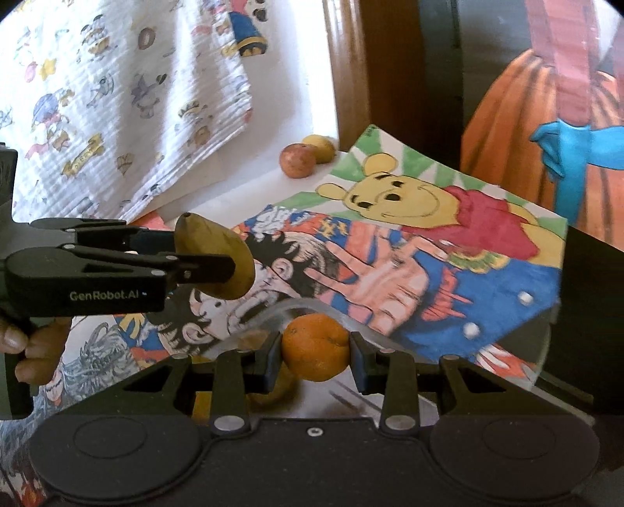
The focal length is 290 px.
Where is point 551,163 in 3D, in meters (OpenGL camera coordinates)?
(0.475, 0.211, -0.415)

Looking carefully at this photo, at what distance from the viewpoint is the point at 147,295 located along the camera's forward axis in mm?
114

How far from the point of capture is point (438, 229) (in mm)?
314

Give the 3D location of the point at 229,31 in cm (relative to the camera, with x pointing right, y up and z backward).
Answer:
(-13.4, 37.0, -32.5)

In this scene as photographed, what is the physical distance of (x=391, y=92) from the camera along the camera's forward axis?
1.550 feet

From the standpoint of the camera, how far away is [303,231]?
34.2 cm

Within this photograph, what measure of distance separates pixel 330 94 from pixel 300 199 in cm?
24.0

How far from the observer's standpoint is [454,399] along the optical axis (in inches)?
2.40

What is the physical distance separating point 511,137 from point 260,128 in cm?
50.5

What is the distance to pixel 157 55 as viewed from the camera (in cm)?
28.8

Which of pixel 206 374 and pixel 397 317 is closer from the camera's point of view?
pixel 206 374

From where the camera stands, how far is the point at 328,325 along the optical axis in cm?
13.9

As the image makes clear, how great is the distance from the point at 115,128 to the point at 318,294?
0.34m

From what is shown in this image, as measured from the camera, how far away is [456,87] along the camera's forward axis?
19.07 inches

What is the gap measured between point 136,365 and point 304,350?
185mm

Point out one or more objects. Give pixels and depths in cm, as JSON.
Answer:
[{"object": "red apple", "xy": [297, 161], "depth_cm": 47.0}, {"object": "yellow fruit", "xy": [322, 147], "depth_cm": 50.9}, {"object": "orange", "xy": [315, 347], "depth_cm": 13.1}]

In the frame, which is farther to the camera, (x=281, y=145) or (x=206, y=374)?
(x=281, y=145)

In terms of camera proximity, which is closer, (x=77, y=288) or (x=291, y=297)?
(x=77, y=288)
